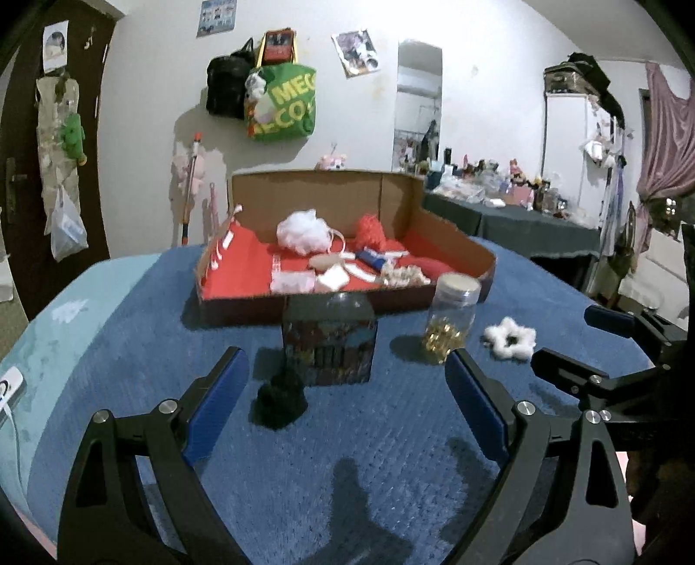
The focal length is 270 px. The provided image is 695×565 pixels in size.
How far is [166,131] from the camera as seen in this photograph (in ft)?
3.321

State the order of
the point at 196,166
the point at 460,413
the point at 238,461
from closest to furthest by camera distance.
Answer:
1. the point at 238,461
2. the point at 460,413
3. the point at 196,166

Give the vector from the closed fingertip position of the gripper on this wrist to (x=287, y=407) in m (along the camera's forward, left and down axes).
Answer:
(0.029, 0.038, 0.051)

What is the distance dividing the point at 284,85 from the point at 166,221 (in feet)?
3.066

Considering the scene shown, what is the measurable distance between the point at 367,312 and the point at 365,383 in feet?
0.212

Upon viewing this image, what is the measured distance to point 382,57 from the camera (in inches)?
42.64

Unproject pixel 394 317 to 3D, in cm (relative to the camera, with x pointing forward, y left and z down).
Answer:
(29.7, -5.5, 4.6)

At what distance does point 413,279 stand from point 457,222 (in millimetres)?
799

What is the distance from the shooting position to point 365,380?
21.0 centimetres

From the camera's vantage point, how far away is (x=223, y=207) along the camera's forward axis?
1.269 meters

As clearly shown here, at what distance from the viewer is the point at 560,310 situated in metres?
0.315

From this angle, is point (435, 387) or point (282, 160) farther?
point (282, 160)

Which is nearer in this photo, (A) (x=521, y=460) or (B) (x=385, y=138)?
(A) (x=521, y=460)

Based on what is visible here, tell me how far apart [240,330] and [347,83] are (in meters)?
1.375

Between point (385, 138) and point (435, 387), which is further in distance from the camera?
point (385, 138)

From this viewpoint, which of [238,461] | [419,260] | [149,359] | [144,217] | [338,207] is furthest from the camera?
[144,217]

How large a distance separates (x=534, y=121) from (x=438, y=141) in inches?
38.28

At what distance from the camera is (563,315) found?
302 mm

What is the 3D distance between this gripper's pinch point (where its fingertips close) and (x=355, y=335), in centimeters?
5.8

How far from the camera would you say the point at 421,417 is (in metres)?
0.178

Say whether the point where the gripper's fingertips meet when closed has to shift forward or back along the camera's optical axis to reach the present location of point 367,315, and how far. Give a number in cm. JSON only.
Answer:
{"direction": "forward", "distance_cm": 6.0}

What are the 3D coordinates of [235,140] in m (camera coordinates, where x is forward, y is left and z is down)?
(1.139, 0.549, -0.687)

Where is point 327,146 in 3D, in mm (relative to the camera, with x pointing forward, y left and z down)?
(1263, 90, -674)

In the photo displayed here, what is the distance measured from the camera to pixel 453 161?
143.6 cm

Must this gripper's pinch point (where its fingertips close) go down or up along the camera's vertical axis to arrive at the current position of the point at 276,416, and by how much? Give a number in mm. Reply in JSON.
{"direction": "down", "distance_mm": 58}

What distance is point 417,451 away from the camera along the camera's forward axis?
0.491ft

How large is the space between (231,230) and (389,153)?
1185 millimetres
